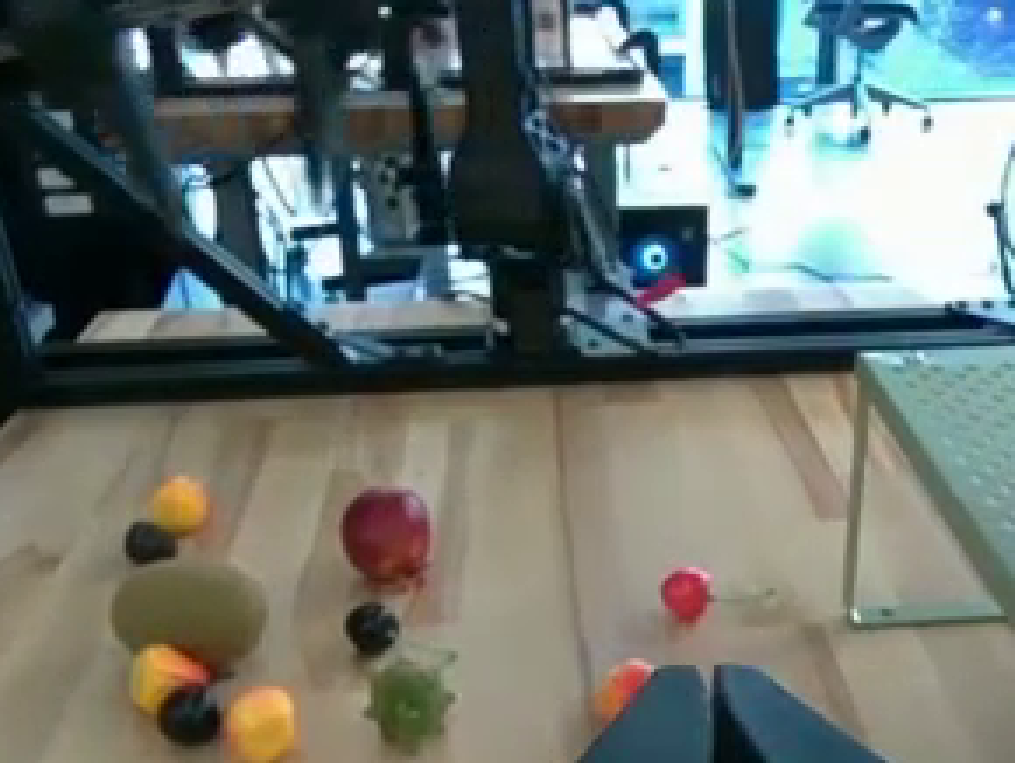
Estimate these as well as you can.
In the camera's image, would moving the dark fruit near x=369, y=624 straight to the right head it toward the kiwi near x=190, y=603? -> No
Suppose the picture is mirrored top-to-bottom. Is the dark fruit near x=369, y=624 then to the right or left of the kiwi? -> Right
